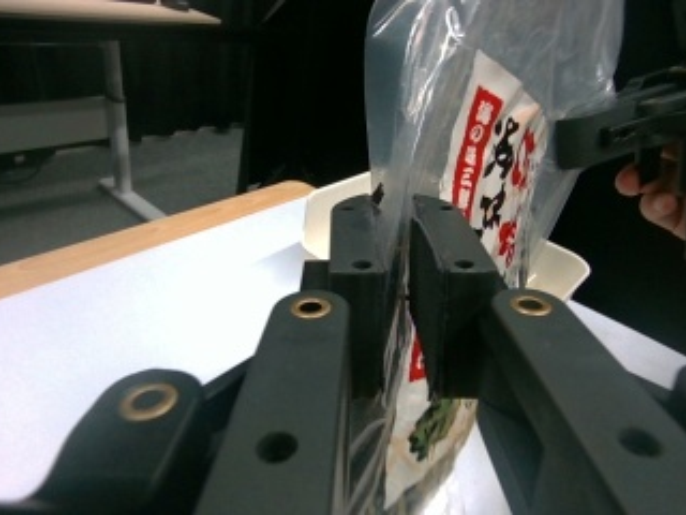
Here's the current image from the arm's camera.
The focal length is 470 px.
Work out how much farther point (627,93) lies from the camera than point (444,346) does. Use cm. About 16 cm.
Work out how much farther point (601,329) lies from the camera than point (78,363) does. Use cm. About 14 cm.
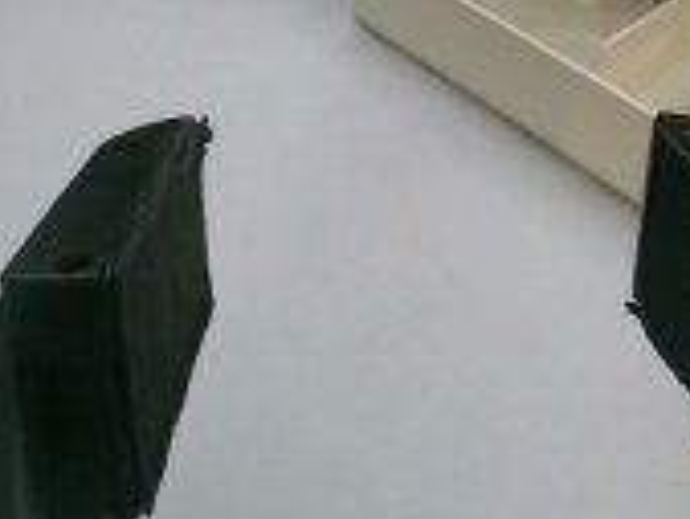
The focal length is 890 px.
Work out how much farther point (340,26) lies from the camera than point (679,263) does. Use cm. About 34 cm.
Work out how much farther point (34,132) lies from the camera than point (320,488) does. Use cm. About 8 cm.
